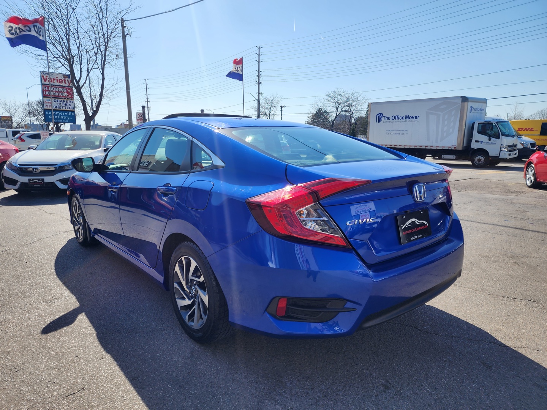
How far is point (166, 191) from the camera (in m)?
2.199
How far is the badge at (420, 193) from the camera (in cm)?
189.6
